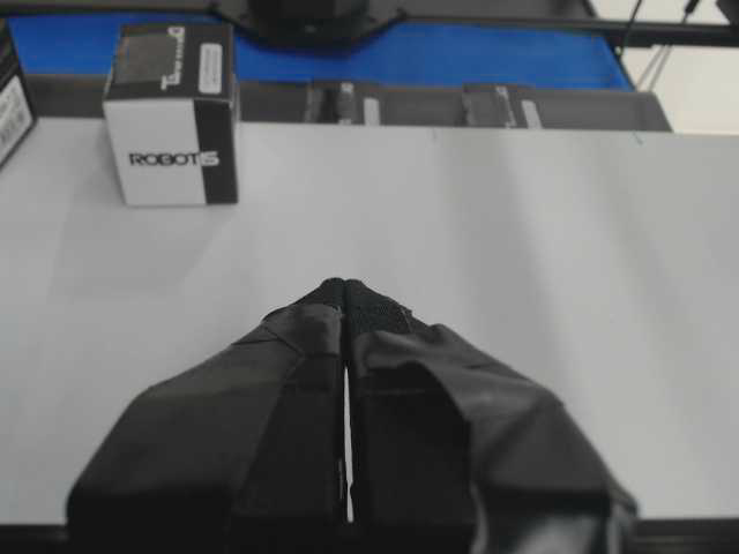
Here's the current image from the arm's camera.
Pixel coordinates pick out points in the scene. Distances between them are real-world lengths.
Let me check the distance from point <134, 379> to point <580, 72>.
56.7 centimeters
Please give distance of point <206, 327> from point <610, 255>.
16.9 centimeters
Which is at a greater distance from the camera, point <134, 379> or point <580, 72>?
point <580, 72>
Of the two, point <154, 321> and point <717, 149>, which is closest to the camera?
point <154, 321>
